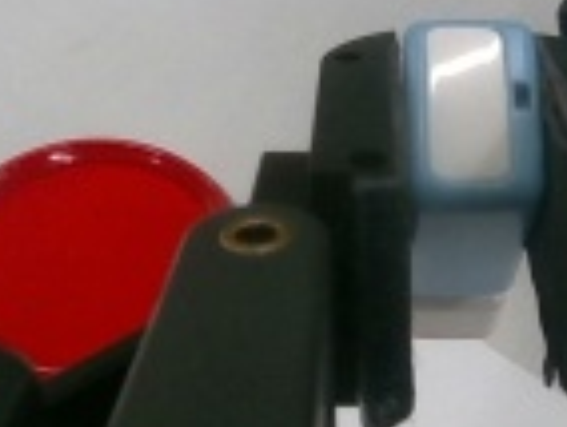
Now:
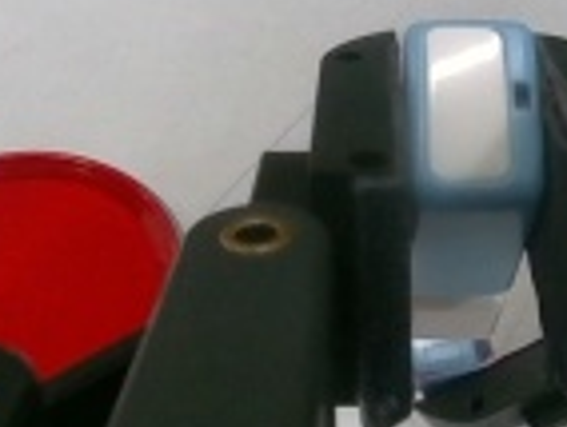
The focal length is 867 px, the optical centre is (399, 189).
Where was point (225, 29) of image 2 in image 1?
[277, 29]
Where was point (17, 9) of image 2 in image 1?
[81, 6]
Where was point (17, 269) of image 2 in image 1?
[90, 248]
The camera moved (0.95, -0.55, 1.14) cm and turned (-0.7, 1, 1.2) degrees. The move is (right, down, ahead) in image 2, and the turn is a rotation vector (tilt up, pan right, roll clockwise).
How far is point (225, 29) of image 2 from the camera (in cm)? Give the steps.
Match in image 1: (277, 29)
Lens distortion: small
With the camera's turn undone = (277, 29) rotated by (0.7, -1, -1.2) degrees = (258, 20)
Parallax in x = 258 - 225 = 33 px
Pixels from centre = 258 - 399 = -141 px
Depth = (focal length · move right - pixels from centre · move ahead) / parallax = (867 · 0.95 - (-141) · 1.14) / 33 = (823.65 - (-160.74)) / 33 = 984.39 / 33 = 29.8 cm
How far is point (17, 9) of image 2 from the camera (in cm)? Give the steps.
Match in image 1: (81, 6)
Lens distortion: small
With the camera's turn undone = (81, 6) rotated by (0.7, -1, -1.2) degrees = (59, 1)
Parallax in x = 59 - 17 = 42 px
Pixels from centre = 59 - 399 = -340 px
Depth = (focal length · move right - pixels from centre · move ahead) / parallax = (867 · 0.95 - (-340) · 1.14) / 42 = (823.65 - (-387.6)) / 42 = 1211.25 / 42 = 28.8 cm
